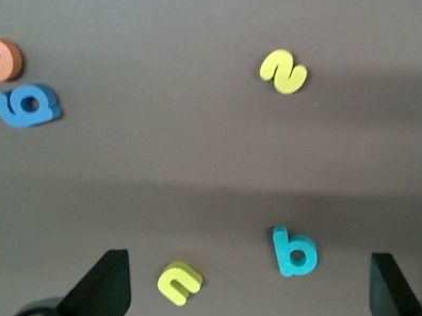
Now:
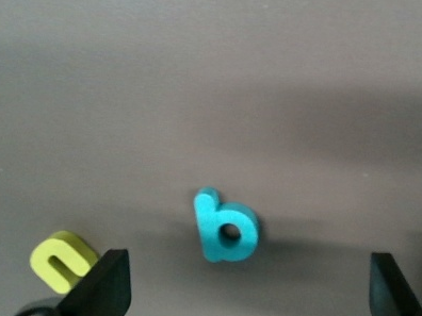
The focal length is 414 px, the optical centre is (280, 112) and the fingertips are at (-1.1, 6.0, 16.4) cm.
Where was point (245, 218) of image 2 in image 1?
[308, 245]
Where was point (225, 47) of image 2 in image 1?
[290, 134]
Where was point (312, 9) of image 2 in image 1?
[348, 105]
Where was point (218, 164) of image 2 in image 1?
[288, 210]
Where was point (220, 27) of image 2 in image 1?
[286, 121]
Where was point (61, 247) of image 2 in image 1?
[178, 273]
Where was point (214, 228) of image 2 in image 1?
[287, 253]
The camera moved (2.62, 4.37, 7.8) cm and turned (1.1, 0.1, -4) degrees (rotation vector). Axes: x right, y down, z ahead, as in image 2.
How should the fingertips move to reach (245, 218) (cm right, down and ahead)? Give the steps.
Match in image 1: (308, 245)
Lens distortion: small
Corrected for the turn = (308, 245) rotated by (-1.1, -0.1, 4) degrees = (298, 255)
Parallax in x = 298 - 245 = 53 px
Pixels from centre = 298 - 280 = 18 px
Depth = (focal length · move right - pixels from centre · move ahead) / parallax = (414 · 2.62 - 18 · 7.8) / 53 = (1084.68 - 140.4) / 53 = 944.28 / 53 = 17.8 cm
Right of the camera = (x - centre x) · depth / focal length = (245 - 280) · 17.8 / 414 = -1.5 cm
Down from the camera = (y - centre y) · depth / focal length = (218 - 112) · 17.8 / 414 = 4.6 cm
From the fingertips = (right, down, depth) - fingertips = (-1.5, 4.6, 17.8) - (-1.1, 6.0, 16.4) = (-0.4, -1.4, 1.4) cm
Between the fingers? maybe
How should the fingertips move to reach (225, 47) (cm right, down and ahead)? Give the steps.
Match in image 1: (290, 134)
Lens distortion: small
Corrected for the turn = (290, 134) rotated by (-1.1, -0.1, 4) degrees = (287, 143)
Parallax in y = 143 - 47 = 96 px
Pixels from centre = 143 - 112 = 31 px
Depth = (focal length · move down - pixels from centre · move ahead) / parallax = (414 · 4.37 - 31 · 7.8) / 96 = (1809.18 - 241.8) / 96 = 1567.38 / 96 = 16.3 cm
Right of the camera = (x - centre x) · depth / focal length = (225 - 280) · 16.3 / 414 = -2.2 cm
Down from the camera = (y - centre y) · depth / focal length = (47 - 112) · 16.3 / 414 = -2.6 cm
From the fingertips = (right, down, depth) - fingertips = (-2.2, -2.6, 16.3) - (-1.1, 6.0, 16.4) = (-1.1, -8.6, -0.1) cm
Between the fingers? no
